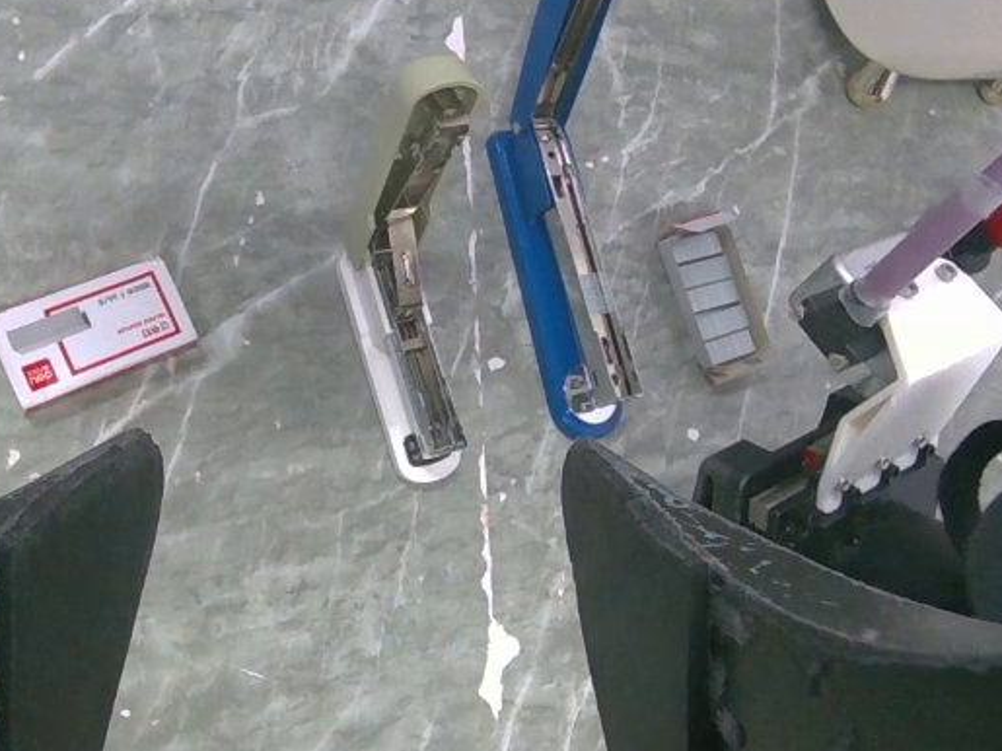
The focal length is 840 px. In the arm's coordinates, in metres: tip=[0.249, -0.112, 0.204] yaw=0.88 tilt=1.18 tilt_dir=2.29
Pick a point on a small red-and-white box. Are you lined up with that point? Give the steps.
Small red-and-white box: pixel (106, 325)
Going straight down, the gripper lands at: (193, 516)
Offset right in the picture ≈ -0.040 m
Offset up in the picture ≈ 0.068 m
Picture right, in the arm's axes = (cos(yaw), sin(yaw)) = (cos(0.88), sin(0.88)) = (0.637, 0.771)
Picture up, in the arm's axes = (-sin(yaw), cos(yaw)) = (-0.771, 0.637)
Move = offset right · picture right + offset up · picture up = -0.040 · (0.637, 0.771) + 0.068 · (-0.771, 0.637) = (-0.078, 0.012) m
Goal = tip + move = (0.249, -0.112) + (-0.078, 0.012) = (0.171, -0.100) m
Distance to move = √((-0.078)² + 0.012²) = 0.079 m
Lined up (within 0.02 m)? 0.079 ≥ 0.02, so no
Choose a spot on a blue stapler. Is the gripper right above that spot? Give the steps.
Blue stapler: pixel (586, 366)
Going straight down, the gripper lands at: (193, 516)
Offset right in the picture ≈ 0.169 m
Offset up in the picture ≈ 0.071 m
Picture right, in the arm's axes = (cos(yaw), sin(yaw)) = (cos(0.88), sin(0.88)) = (0.637, 0.771)
Picture up, in the arm's axes = (-sin(yaw), cos(yaw)) = (-0.771, 0.637)
Move = offset right · picture right + offset up · picture up = 0.169 · (0.637, 0.771) + 0.071 · (-0.771, 0.637) = (0.053, 0.176) m
Goal = tip + move = (0.249, -0.112) + (0.053, 0.176) = (0.302, 0.064) m
Distance to move = √(0.053² + 0.176²) = 0.184 m
Lined up (within 0.02 m)? 0.184 ≥ 0.02, so no
